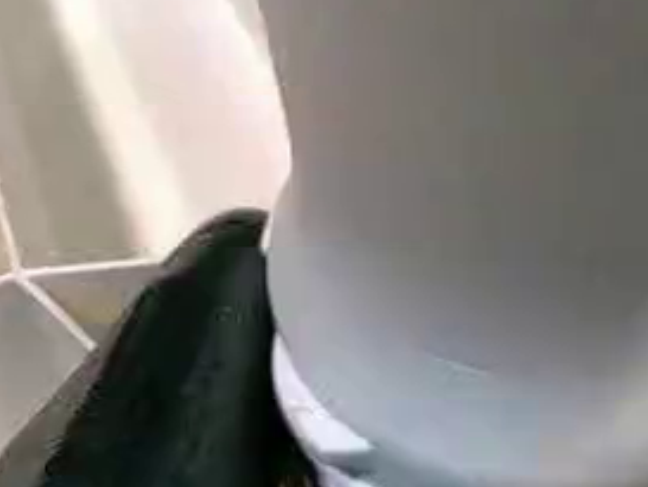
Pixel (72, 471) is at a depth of 0.076 m.
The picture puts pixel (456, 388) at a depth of 0.081 m.
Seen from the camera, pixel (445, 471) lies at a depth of 0.082 m.
